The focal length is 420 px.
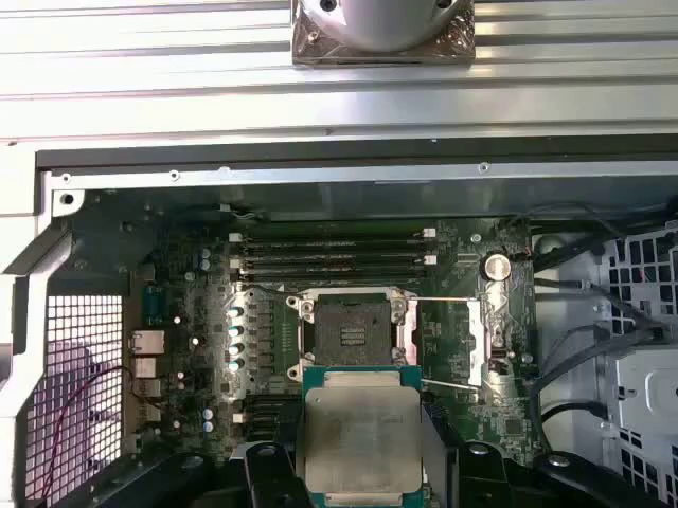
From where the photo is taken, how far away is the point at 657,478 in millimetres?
286

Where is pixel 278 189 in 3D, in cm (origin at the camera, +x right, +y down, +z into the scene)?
(-3.5, -4.2, 25.4)

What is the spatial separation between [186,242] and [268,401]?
0.461ft

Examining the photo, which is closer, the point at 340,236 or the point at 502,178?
the point at 502,178

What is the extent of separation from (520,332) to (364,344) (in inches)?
4.78

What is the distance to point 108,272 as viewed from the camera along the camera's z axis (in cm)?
26.0

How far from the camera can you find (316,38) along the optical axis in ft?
1.18

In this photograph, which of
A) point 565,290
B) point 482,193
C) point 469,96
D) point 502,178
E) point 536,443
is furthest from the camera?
point 469,96

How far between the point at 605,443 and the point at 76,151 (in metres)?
0.41

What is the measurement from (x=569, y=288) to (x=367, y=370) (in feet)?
0.82

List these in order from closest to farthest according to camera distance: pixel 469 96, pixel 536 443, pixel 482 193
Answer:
pixel 482 193
pixel 536 443
pixel 469 96

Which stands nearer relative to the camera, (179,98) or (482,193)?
(482,193)

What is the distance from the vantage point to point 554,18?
366 millimetres

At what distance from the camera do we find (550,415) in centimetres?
32.3

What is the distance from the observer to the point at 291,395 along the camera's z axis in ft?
1.05

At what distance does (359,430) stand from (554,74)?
0.35 m

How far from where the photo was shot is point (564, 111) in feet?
1.18

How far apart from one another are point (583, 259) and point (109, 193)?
35.0 centimetres

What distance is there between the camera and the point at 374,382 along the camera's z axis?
6.45 inches

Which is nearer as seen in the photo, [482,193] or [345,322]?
[482,193]

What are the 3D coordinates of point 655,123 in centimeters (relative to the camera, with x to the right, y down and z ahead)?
(26.8, -11.4, 34.9)

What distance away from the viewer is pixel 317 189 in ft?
0.82

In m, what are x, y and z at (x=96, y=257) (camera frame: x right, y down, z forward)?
(-0.137, -0.001, 0.238)
